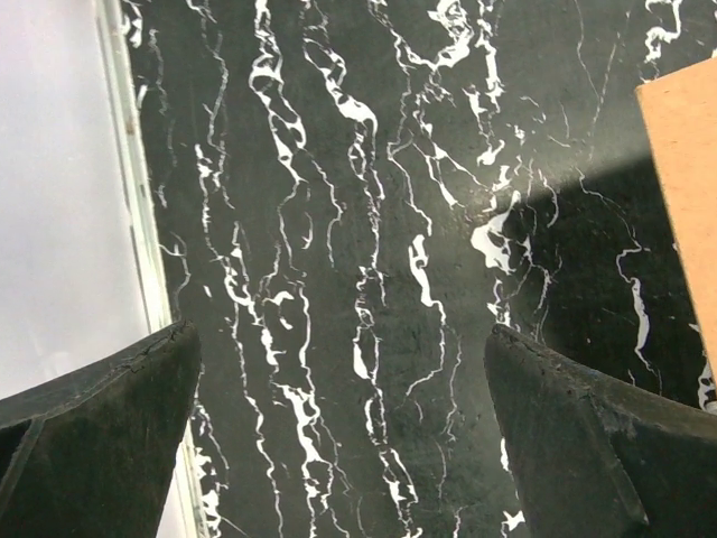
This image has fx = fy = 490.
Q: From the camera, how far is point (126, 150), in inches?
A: 16.1 in.
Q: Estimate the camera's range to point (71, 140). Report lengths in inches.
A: 15.0 in.
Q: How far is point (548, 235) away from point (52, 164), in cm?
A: 36.7 cm.
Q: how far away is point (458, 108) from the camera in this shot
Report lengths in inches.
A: 13.7 in.
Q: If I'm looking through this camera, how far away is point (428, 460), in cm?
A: 35.9 cm.
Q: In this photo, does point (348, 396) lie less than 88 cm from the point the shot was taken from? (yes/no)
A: Yes.
